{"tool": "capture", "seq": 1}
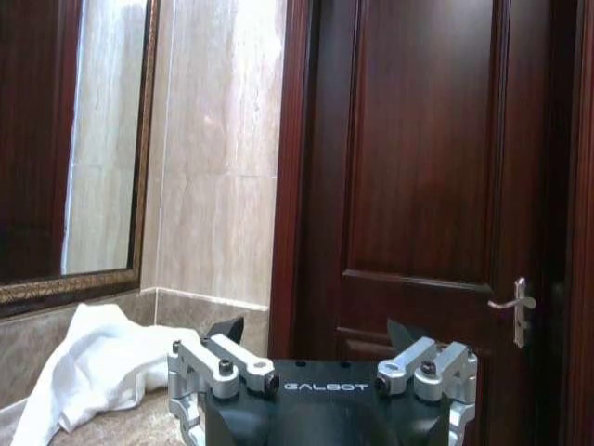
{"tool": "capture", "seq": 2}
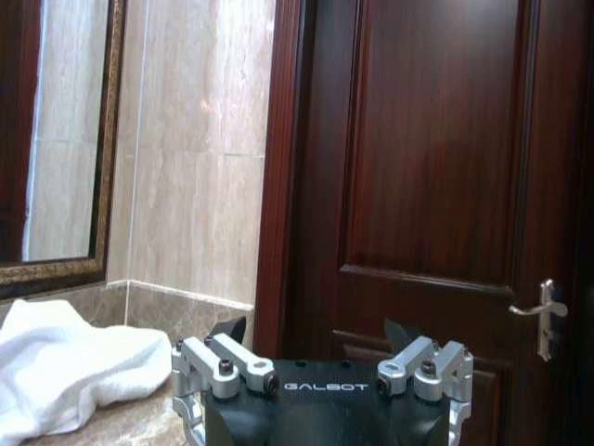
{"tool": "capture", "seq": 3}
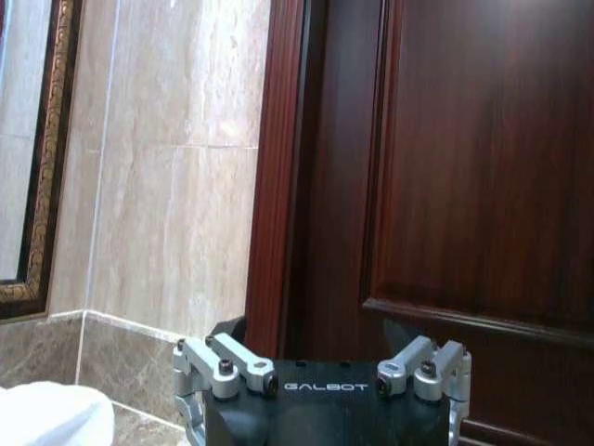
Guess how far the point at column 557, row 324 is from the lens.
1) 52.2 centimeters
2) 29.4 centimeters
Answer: 1
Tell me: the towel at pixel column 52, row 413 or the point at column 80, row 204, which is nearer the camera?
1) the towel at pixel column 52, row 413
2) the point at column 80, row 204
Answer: 1
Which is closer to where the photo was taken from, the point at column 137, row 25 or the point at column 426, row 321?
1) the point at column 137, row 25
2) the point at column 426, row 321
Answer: 2
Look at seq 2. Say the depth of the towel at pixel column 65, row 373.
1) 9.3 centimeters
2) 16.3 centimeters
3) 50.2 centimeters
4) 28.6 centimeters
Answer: 3
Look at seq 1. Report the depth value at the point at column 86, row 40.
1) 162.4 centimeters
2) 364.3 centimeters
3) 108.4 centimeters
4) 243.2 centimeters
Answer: 3
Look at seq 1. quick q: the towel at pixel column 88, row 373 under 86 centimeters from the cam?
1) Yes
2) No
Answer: 1
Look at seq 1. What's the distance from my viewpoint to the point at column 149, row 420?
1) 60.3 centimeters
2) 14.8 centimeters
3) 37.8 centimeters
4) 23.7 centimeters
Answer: 1
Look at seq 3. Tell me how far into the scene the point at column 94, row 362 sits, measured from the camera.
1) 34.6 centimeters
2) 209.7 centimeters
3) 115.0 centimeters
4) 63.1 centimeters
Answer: 4
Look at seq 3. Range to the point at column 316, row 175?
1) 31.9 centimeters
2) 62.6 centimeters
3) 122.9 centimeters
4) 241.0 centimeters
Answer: 2
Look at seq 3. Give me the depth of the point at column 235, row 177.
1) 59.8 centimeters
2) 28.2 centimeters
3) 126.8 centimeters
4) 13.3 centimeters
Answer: 1
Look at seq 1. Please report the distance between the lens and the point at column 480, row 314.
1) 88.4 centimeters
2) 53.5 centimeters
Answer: 1
